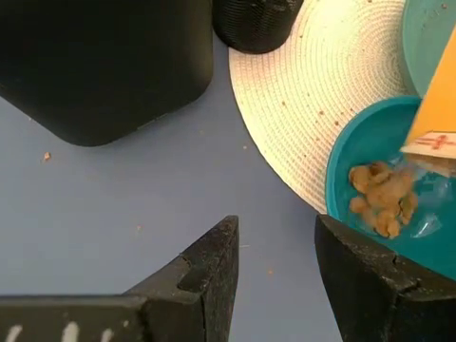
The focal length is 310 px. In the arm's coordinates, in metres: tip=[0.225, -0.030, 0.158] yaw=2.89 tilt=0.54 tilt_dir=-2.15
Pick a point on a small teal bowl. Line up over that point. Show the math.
Small teal bowl: at (411, 209)
Going straight down, the gripper lands at: (229, 226)
Gap right in the picture ≈ 0.155 m
Gap up in the picture ≈ 0.014 m
Picture right, in the arm's axes = (cos(yaw), sin(yaw)) = (cos(2.89), sin(2.89)) = (-0.969, 0.249)
Picture up, in the arm's axes = (-sin(yaw), cos(yaw)) = (-0.249, -0.969)
Move = gap right × picture right + gap up × picture up = 0.155 × (-0.969, 0.249) + 0.014 × (-0.249, -0.969) = (-0.154, 0.025) m
Goal = tip + move = (0.225, -0.030) + (-0.154, 0.025) = (0.071, -0.005) m
Length of the move = √((-0.154)² + 0.025²) = 0.156 m
Lined up already (within 0.02 m)? 0.156 ≥ 0.02, so no
